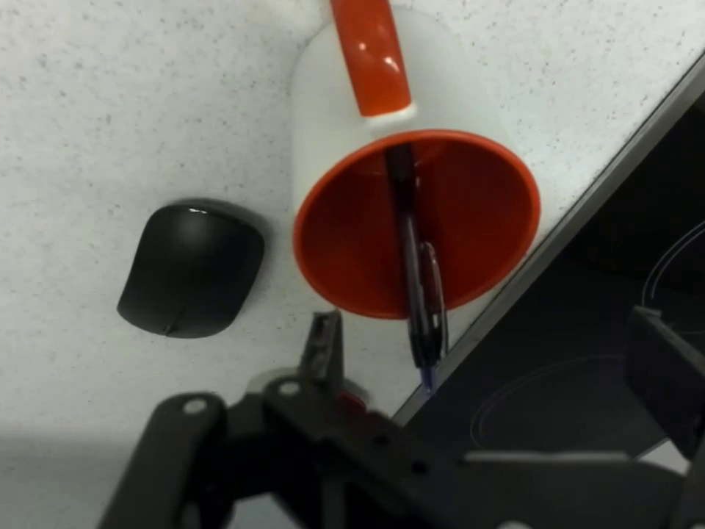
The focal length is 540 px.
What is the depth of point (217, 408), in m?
0.108
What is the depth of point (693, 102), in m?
0.265
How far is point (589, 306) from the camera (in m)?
0.376
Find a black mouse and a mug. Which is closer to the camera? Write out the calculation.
Black mouse: pixel (192, 272), depth ≈ 28.5 cm
Mug: pixel (324, 103), depth ≈ 17.3 cm
Depths: 17.3 < 28.5
Closer to the camera: mug
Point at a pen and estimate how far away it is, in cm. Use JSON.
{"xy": [410, 250], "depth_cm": 20.3}
